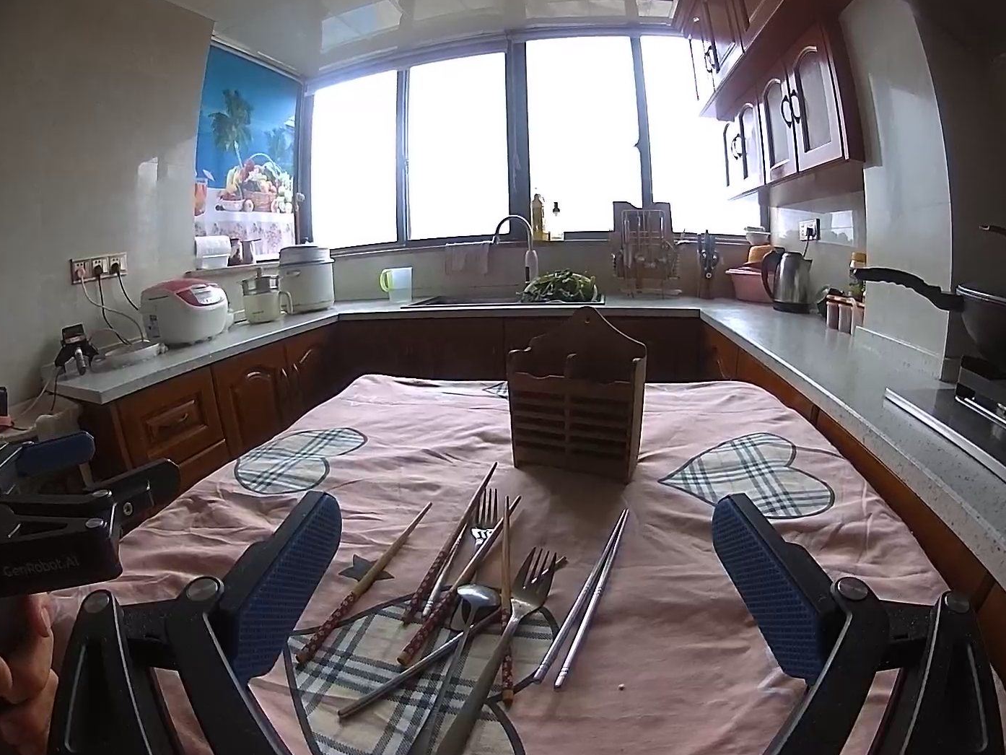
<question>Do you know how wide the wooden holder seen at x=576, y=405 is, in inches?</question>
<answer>~6.0 in</answer>
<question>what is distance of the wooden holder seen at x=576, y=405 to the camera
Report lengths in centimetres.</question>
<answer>~48.4 cm</answer>
